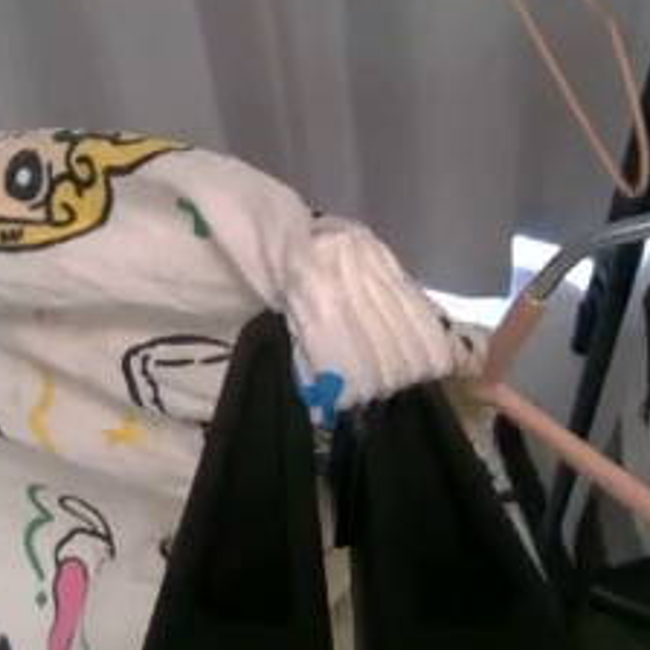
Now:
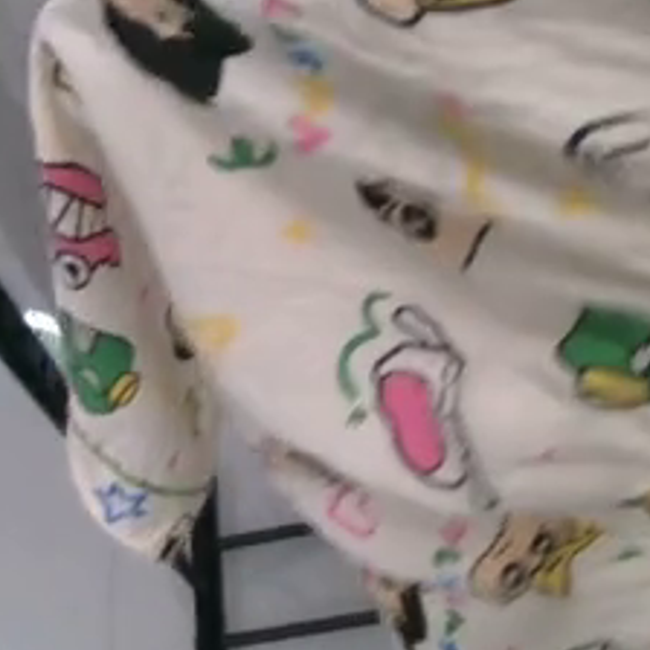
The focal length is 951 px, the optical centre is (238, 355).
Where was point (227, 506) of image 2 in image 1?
hidden
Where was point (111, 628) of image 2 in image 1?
out of view
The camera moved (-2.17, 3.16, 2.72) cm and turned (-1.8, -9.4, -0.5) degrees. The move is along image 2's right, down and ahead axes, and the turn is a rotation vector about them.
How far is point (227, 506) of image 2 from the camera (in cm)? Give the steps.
Same point in image 1: hidden, so can't triangulate
Depth by eye ≈ 136.6 cm
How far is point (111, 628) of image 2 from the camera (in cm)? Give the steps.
Same point in image 1: out of view, so can't triangulate
Depth by eye ≈ 130.3 cm
